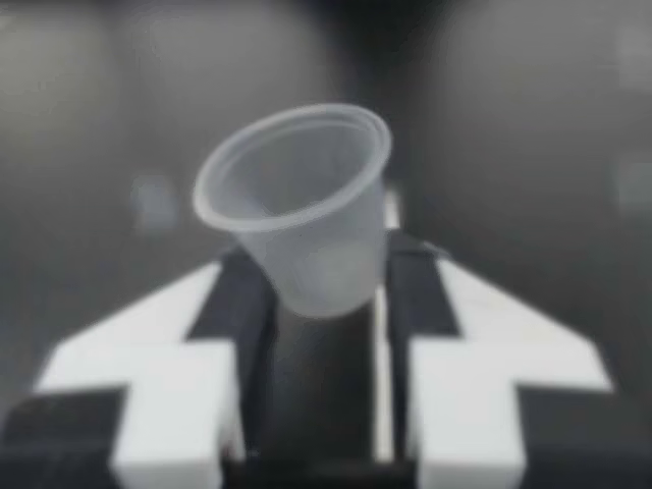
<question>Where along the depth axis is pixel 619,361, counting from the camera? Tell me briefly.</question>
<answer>I'd say 0.220 m.</answer>
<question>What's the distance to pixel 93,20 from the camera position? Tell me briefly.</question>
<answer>The depth is 0.522 m.</answer>
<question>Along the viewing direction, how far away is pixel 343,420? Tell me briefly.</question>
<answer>That's 0.211 m.</answer>
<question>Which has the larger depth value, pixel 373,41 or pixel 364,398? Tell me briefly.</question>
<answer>That would be pixel 373,41.</answer>
